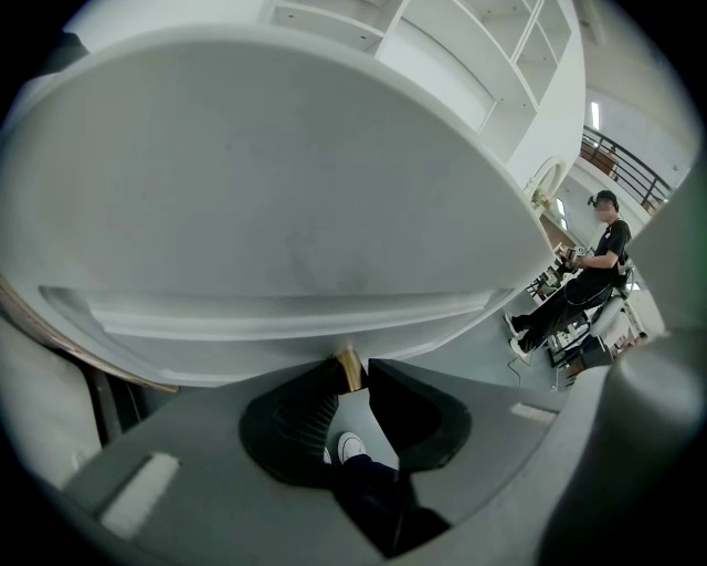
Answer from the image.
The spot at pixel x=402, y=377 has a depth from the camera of 7.1 centimeters.
